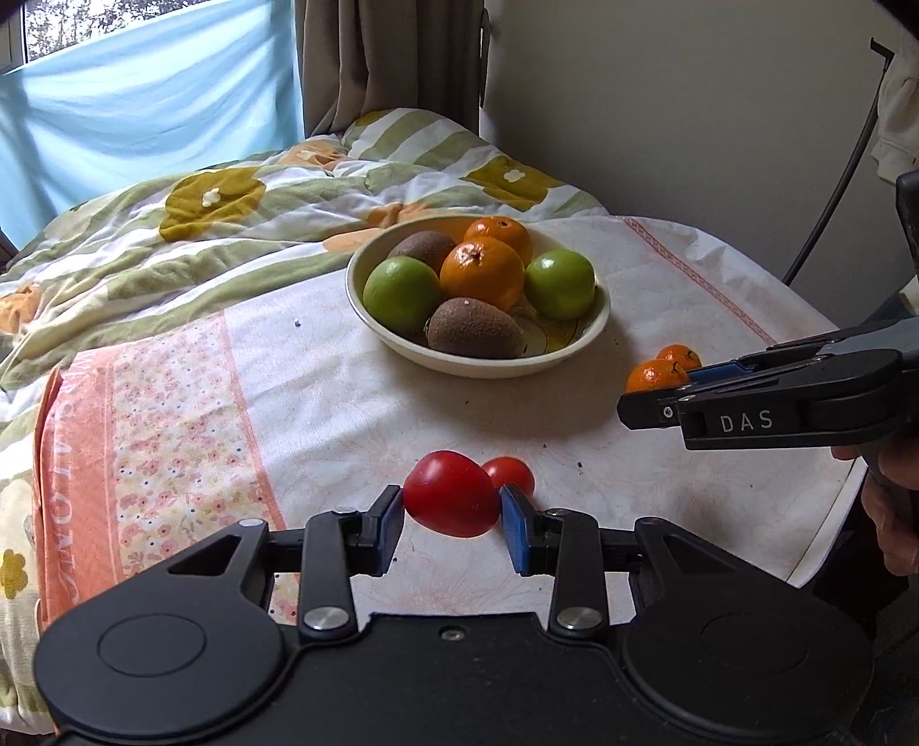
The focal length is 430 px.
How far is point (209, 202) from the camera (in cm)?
73.5
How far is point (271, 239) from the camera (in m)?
0.712
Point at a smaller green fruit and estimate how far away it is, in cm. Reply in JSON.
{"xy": [560, 288], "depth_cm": 29.1}
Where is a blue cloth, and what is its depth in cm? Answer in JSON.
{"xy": [199, 86], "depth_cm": 89.6}
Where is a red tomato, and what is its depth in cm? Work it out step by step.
Position in the image: (448, 493)
Edge pixels: (411, 470), (495, 522)
Apparent size = √((495 - 411)² + (522 - 470)²) = 99 px
Actual size ≈ 3.4 cm
Depth = focal length · actual size / apparent size = 430 · 3.4 / 99 = 14.8 cm
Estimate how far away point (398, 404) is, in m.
0.266
